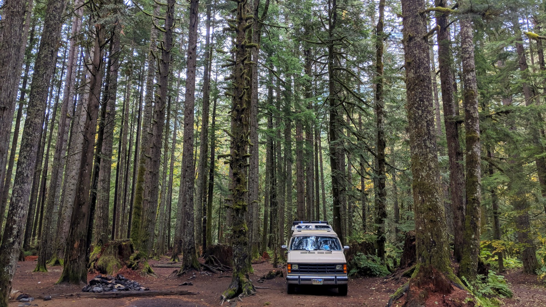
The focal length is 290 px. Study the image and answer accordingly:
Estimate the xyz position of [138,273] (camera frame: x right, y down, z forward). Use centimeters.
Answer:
(-586, 521, 1248)

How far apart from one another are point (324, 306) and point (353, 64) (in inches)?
447

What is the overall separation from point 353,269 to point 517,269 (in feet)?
31.4

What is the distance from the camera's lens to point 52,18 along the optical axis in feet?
27.2

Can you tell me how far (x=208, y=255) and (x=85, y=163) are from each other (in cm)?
774

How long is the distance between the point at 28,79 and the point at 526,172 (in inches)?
1185

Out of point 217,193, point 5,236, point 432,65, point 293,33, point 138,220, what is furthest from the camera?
point 217,193

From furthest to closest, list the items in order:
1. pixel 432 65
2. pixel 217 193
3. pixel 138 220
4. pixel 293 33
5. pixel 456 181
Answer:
pixel 217 193
pixel 432 65
pixel 293 33
pixel 138 220
pixel 456 181

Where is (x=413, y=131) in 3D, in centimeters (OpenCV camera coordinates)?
(361, -55, 738)

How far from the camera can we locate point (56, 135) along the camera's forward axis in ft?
100

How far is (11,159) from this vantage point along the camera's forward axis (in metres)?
18.0

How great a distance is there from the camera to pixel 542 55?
14727mm

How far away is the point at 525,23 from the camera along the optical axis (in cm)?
1414

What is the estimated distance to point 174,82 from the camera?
1095 inches

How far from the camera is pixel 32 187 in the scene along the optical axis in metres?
22.7

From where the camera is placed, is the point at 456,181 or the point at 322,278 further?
the point at 456,181

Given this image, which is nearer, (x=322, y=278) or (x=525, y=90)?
(x=322, y=278)

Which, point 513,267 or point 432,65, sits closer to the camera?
point 513,267

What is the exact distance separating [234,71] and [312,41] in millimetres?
8162

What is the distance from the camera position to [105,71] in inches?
555

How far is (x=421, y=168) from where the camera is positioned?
23.5 feet

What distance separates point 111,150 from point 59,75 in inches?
504

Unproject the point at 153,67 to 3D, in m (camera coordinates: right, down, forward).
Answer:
(-6.44, -4.63, 15.42)
